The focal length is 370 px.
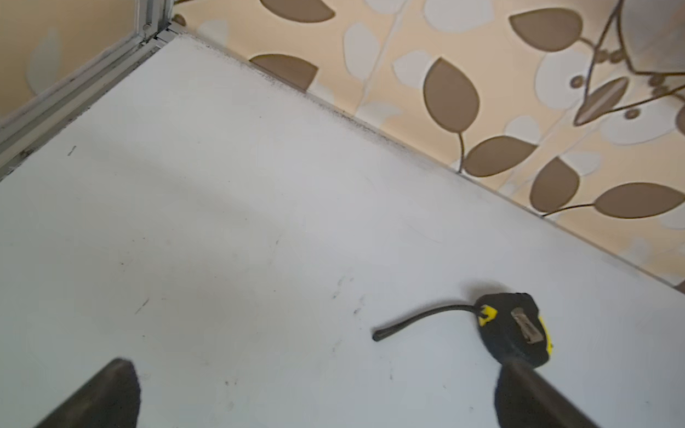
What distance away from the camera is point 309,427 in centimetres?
28.5

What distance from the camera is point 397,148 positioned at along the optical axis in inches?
21.30

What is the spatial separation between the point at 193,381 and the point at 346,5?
1.404ft

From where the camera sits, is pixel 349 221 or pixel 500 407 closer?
pixel 500 407

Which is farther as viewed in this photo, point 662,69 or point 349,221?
point 662,69

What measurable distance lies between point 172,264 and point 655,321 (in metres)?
0.652

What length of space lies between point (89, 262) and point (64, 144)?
11.7 cm

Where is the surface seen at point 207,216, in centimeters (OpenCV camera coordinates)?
(-12.8, 0.1, 34.0)

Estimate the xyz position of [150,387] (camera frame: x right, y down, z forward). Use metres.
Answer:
(-0.131, 0.108, 0.252)

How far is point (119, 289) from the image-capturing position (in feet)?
0.896

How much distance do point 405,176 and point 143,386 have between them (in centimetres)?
37.4

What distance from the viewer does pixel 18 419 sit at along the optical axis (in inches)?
8.42

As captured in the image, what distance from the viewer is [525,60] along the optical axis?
0.473 m

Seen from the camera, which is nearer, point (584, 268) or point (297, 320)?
point (297, 320)

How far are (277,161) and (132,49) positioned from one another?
0.810ft

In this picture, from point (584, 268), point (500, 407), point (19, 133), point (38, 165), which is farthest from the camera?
point (584, 268)

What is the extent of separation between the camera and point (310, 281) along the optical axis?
0.352 m

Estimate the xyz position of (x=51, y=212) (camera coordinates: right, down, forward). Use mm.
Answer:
(-233, -1, 278)

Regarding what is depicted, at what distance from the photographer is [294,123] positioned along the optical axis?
470 mm

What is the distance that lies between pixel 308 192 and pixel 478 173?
0.321 m

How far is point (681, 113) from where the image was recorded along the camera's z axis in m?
0.492

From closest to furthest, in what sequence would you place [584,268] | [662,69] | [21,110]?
[21,110] → [662,69] → [584,268]

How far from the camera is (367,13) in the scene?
1.511 feet
